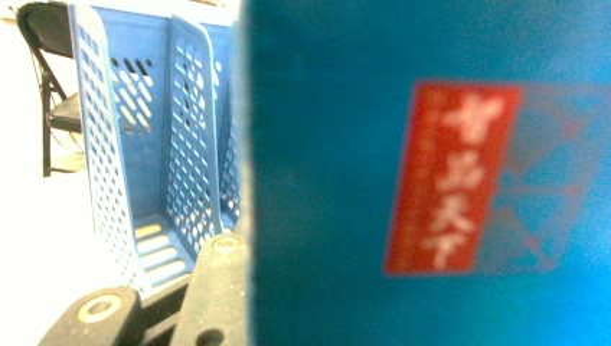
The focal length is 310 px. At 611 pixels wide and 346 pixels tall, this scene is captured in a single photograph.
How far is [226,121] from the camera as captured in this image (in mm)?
429

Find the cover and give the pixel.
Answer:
(433,173)

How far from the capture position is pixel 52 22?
3.184ft

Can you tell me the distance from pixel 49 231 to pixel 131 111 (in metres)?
0.186

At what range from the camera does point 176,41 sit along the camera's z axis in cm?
31.3

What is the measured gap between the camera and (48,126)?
120.9cm

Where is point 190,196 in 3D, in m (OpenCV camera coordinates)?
(-0.134, 0.028, 0.364)

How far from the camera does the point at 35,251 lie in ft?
1.146

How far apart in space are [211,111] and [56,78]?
1312 millimetres

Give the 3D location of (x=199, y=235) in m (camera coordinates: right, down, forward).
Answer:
(-0.125, 0.074, 0.368)

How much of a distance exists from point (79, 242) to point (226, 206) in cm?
18.6

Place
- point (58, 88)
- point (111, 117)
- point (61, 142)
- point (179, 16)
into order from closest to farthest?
point (111, 117)
point (179, 16)
point (58, 88)
point (61, 142)

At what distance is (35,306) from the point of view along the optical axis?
1.000 ft

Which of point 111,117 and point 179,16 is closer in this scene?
point 111,117

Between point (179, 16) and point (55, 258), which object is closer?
point (179, 16)

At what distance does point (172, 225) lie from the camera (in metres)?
0.423

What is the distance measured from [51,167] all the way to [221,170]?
1331 millimetres

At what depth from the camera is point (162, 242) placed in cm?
40.4
